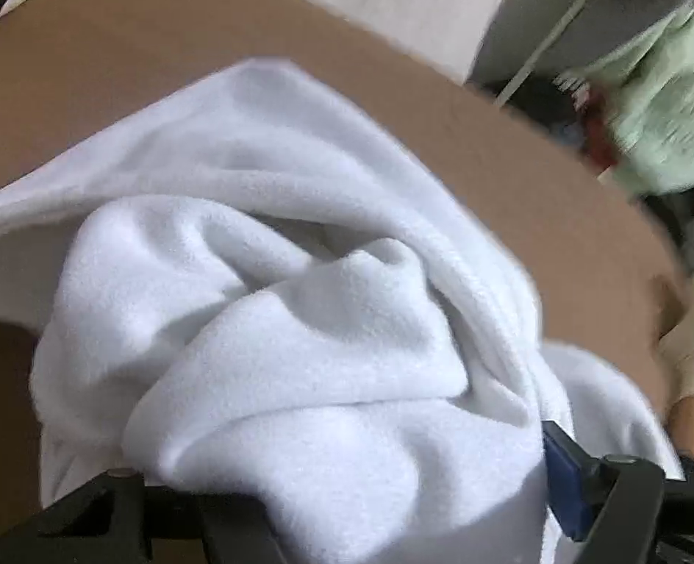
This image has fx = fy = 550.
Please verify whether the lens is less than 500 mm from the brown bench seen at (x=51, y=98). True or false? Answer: true
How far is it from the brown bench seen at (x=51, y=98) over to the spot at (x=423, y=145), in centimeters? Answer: 40.7
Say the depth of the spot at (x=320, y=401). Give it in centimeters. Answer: 10.1
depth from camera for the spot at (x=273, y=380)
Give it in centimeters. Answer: 9.8
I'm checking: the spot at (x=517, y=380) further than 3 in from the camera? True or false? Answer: true
